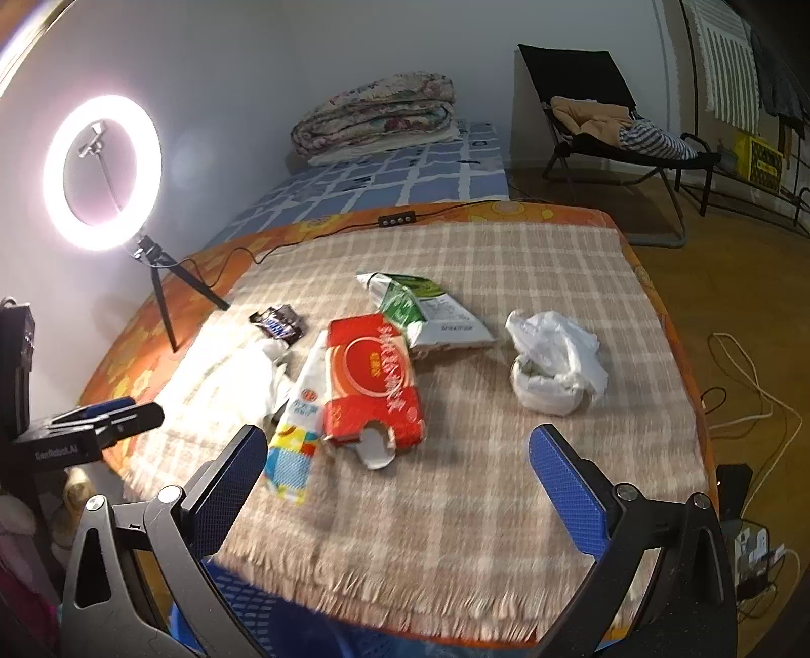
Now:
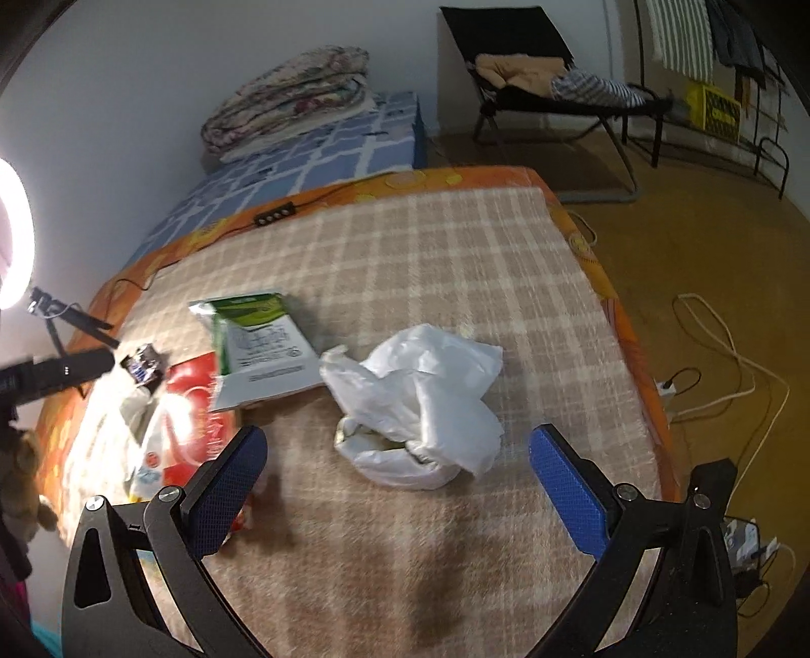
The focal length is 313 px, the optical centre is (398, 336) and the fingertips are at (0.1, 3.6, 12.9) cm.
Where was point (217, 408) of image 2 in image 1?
[418, 344]
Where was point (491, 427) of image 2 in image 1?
[603, 370]
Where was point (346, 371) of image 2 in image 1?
[524, 324]
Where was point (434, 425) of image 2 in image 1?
[578, 360]
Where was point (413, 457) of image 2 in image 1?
[561, 384]
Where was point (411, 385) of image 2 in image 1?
[561, 339]
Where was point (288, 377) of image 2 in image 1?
[465, 332]
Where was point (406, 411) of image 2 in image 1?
[558, 353]
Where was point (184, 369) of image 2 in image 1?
[346, 324]
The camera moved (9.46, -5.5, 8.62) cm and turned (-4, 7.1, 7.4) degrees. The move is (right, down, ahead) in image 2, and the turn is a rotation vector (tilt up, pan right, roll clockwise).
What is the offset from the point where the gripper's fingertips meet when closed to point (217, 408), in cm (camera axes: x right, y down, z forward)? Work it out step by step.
In image 1: (418, 344)
Lens distortion: too large to triangulate
Depth ≈ 16.3 cm
Right of the camera ≈ -11.0 cm
Down from the camera ≈ 4.3 cm
Offset = (right, down, depth) - fingertips = (-11.0, 4.3, 16.3) - (0.1, 3.6, 12.9) = (-11.1, 0.7, 3.4) cm
Between the fingers? no
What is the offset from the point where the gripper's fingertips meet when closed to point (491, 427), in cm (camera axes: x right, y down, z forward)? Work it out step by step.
In image 1: (603, 370)
Lens distortion: large, but it mostly cancels out here
With the camera's turn undone = (603, 370) rotated by (4, -7.1, -7.4) degrees = (552, 324)
Disparity in y = 324 - 427 = -103 px
Pixels from centre = 324 - 336 = -12 px
Depth = (focal length · move down - pixels from centre · move ahead) / disparity = (313 · (-5.5) - (-12) · 8.62) / (-103) = (-1721.5 - (-103.44)) / (-103) = -1618.06 / (-103) = 15.7 cm
Right of the camera ≈ 4.9 cm
Down from the camera ≈ 4.9 cm
Offset = (right, down, depth) - fingertips = (4.9, 4.9, 15.7) - (0.1, 3.6, 12.9) = (4.8, 1.3, 2.8) cm
Between the fingers? no
